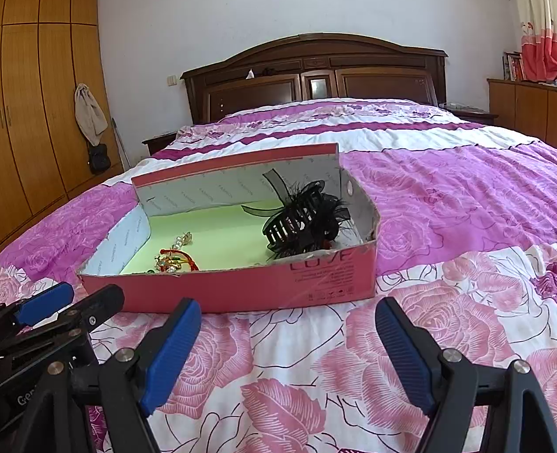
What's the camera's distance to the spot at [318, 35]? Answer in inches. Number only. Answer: 62
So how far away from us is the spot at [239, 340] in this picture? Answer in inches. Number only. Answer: 7
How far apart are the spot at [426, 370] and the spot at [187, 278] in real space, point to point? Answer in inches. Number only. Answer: 6
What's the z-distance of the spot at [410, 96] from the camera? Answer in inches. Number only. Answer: 64
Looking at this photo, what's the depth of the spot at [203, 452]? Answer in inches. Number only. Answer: 4
